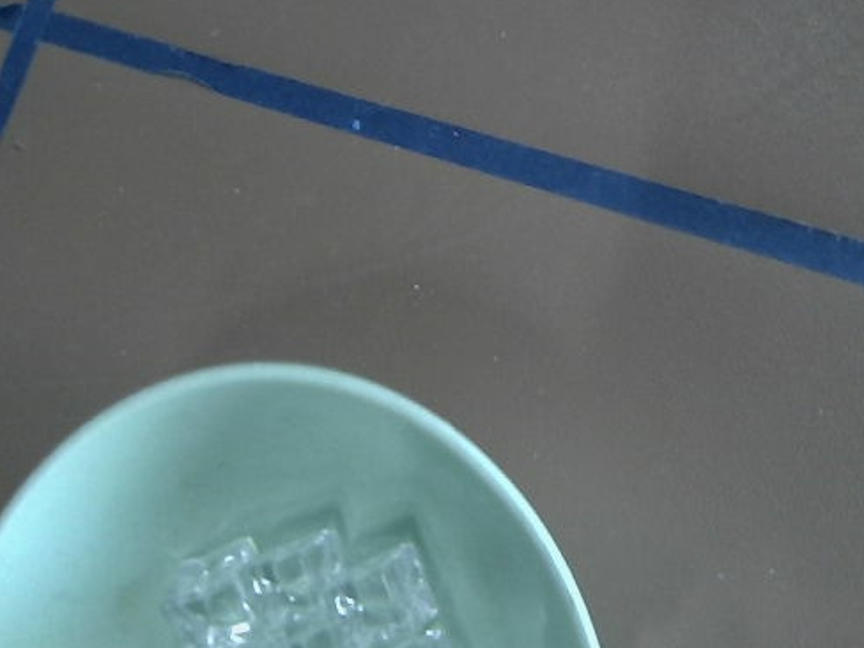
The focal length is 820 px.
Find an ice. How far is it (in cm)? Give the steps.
Position in the image: (314, 611)
Opposite edges: (167, 614), (441, 614)
Size in pixels = 441 - 167 = 274 px
Physical size ≈ 6.5 cm
Depth = focal length × physical size / size in pixels = 820 × 6.5 / 274 = 19.5 cm
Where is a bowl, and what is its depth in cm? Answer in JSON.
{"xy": [138, 461], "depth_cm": 18.1}
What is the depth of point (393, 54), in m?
0.223
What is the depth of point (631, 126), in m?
0.208
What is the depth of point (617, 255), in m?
0.204
